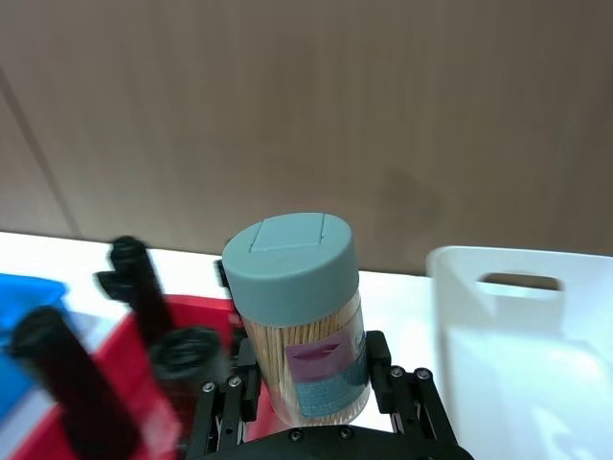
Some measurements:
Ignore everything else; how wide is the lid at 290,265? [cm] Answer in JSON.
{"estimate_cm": 4.2}

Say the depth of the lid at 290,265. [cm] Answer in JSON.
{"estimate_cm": 11.5}

